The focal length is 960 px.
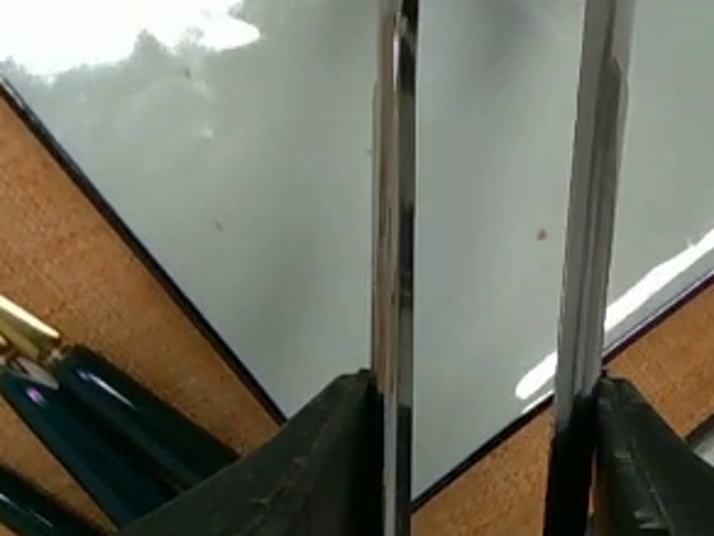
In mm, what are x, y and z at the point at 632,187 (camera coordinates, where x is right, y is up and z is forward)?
(67, 20, 227)

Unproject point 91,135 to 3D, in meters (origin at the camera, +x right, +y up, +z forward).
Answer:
(-0.057, 0.029, 0.223)

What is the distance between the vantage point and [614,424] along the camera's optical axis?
0.376 feet

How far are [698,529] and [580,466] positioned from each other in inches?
2.16

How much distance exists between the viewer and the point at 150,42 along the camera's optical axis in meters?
0.220

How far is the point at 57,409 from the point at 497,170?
11.7cm

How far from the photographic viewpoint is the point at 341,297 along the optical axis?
0.231 metres

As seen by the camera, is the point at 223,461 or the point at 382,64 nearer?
the point at 382,64

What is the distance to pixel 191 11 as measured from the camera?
219mm

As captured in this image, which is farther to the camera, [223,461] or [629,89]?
[223,461]

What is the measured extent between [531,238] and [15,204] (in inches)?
4.69

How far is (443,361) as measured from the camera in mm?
234

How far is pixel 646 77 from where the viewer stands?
0.222 m

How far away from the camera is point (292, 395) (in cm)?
23.5

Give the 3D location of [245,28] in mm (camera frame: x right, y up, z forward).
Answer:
(-24, 53, 220)

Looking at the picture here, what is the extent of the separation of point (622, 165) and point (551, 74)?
2.8 cm

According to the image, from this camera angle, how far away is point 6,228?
0.236 m

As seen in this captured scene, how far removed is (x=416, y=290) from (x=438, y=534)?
6.6cm

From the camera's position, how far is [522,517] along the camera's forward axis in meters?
0.247

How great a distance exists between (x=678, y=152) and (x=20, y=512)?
0.590 feet

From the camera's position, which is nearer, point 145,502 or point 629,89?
point 629,89
